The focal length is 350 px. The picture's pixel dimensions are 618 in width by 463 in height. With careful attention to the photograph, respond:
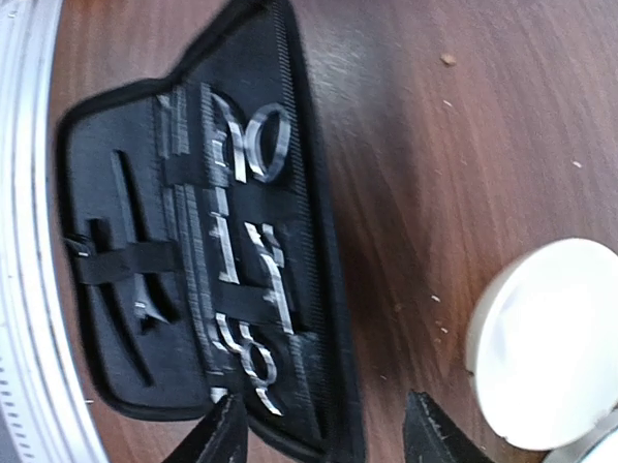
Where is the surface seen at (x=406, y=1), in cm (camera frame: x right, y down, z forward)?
(7.4, -17.6, 22.2)

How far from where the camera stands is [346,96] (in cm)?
22.0

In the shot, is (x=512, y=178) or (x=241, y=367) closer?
(x=241, y=367)

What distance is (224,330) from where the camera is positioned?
0.18 meters

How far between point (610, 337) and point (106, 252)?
1.065 ft

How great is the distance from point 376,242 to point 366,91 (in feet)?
0.33

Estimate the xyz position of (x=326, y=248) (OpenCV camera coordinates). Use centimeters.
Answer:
(0.6, 0.6, 11.5)

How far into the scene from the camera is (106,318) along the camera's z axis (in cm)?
20.7

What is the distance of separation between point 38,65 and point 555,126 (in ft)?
1.50

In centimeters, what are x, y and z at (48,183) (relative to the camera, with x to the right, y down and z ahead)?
(-21.7, -3.8, 23.4)

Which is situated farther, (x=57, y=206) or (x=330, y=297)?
(x=57, y=206)

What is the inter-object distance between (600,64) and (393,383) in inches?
12.46

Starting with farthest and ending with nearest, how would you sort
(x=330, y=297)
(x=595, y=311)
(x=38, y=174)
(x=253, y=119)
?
(x=38, y=174), (x=595, y=311), (x=253, y=119), (x=330, y=297)

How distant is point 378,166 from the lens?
216 millimetres

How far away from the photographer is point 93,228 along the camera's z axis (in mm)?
214

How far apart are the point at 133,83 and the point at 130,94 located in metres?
0.01

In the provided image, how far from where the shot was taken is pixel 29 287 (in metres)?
0.23

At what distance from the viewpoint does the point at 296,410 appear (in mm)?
146

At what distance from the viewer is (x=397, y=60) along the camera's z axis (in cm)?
21.9

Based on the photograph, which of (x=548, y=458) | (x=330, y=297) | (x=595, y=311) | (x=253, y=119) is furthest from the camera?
(x=548, y=458)

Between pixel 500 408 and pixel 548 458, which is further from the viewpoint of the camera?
pixel 548 458

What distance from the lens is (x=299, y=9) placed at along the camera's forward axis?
227 mm
